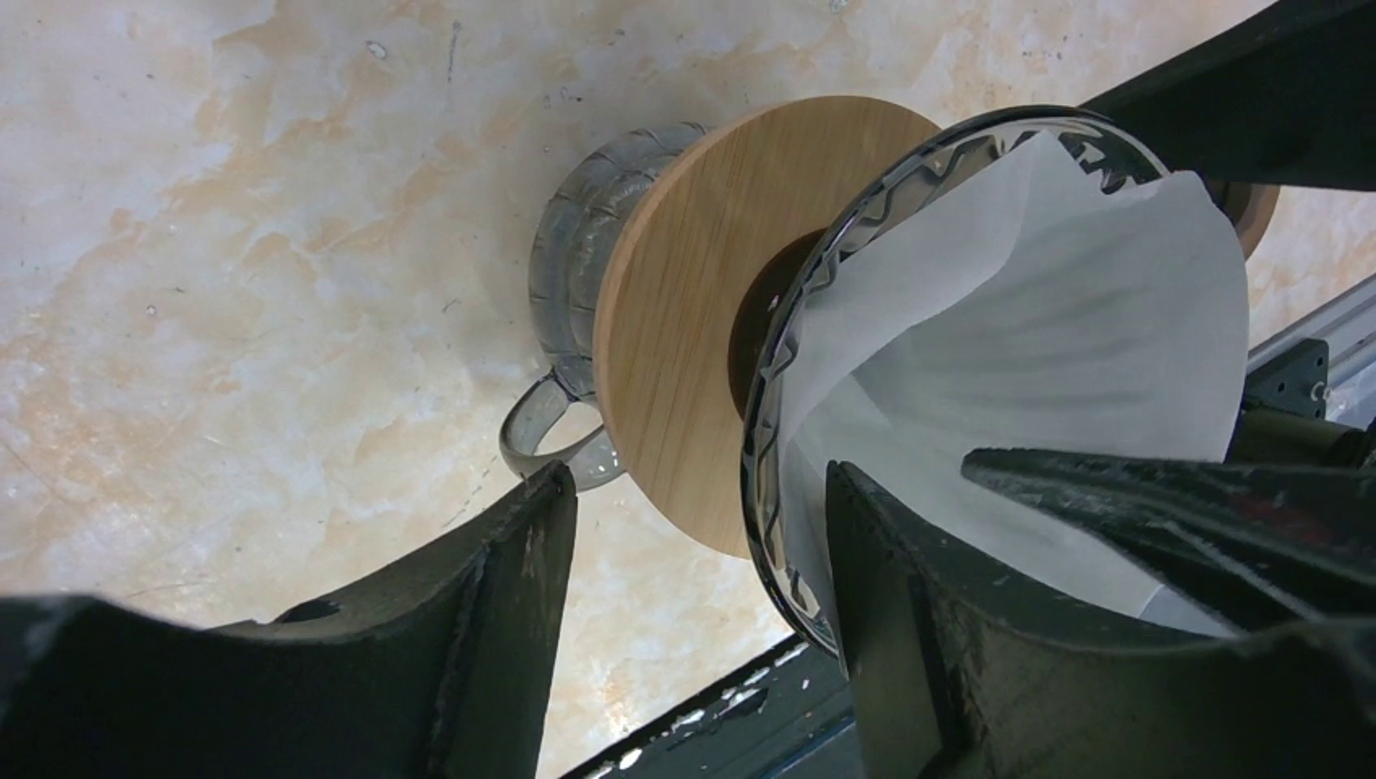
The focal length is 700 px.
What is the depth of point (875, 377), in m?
0.161
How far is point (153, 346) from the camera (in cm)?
20.8
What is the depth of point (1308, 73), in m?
0.134
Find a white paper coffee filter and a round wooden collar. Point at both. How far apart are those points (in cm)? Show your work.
White paper coffee filter: at (1029, 323), depth ≈ 14.7 cm
Round wooden collar: at (756, 187), depth ≈ 15.7 cm
Offset in the image plane ≈ 6.5 cm
Depth offset = 15.7 - 14.7 = 1.0 cm
Straight-line distance = √(offset in the image plane² + depth offset²) = √(6.5² + 1.0²) = 6.6 cm
